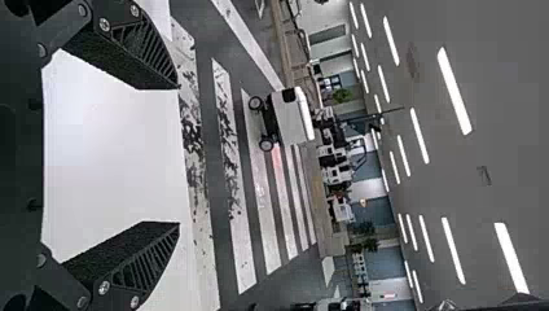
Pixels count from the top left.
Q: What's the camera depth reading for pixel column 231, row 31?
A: Around 3.69 m
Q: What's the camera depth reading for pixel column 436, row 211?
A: Around 6.08 m
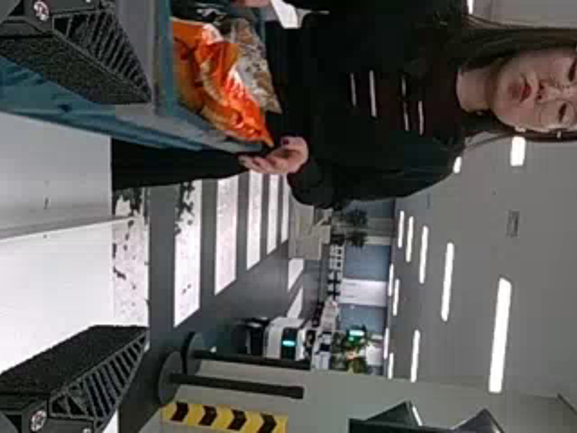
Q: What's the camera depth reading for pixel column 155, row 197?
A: Around 2.26 m
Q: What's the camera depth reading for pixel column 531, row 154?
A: Around 3.53 m
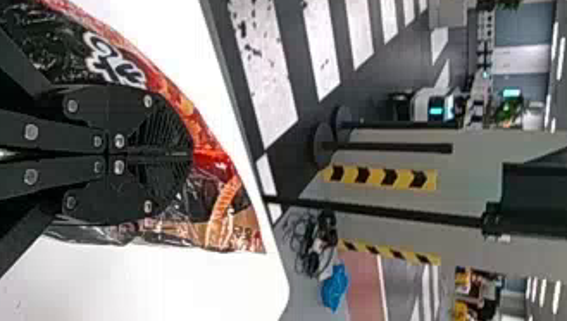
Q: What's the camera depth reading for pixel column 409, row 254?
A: Around 2.65 m
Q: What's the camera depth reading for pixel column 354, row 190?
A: Around 2.67 m
